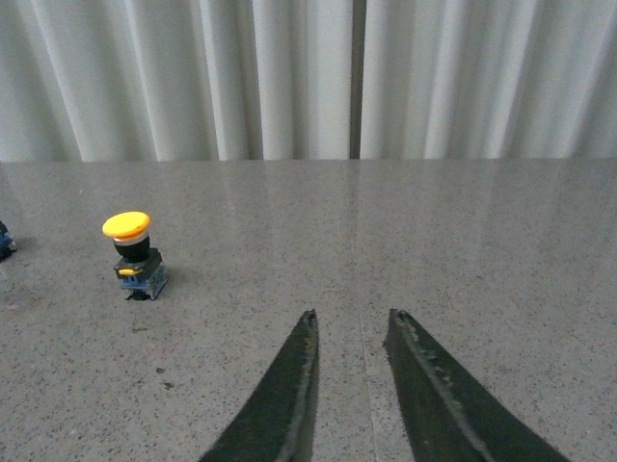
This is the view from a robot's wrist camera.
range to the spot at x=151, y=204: 0.539 meters
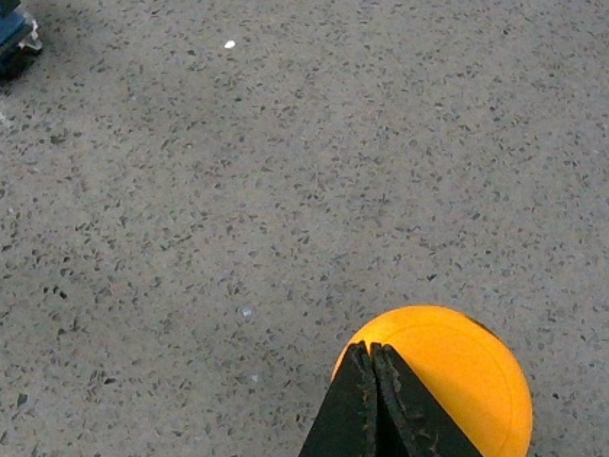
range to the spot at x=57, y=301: 0.188 meters
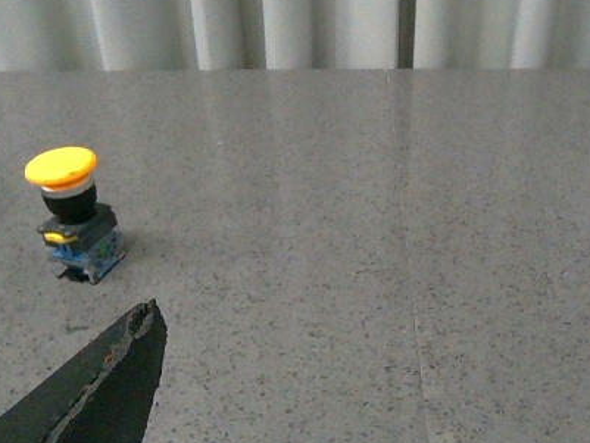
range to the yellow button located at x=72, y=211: 0.342 meters
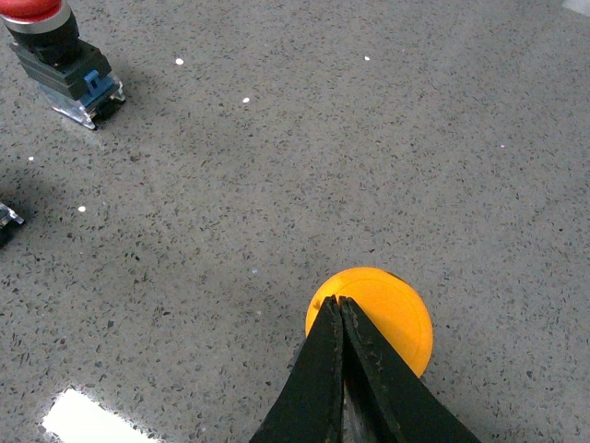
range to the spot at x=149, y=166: 0.213 meters
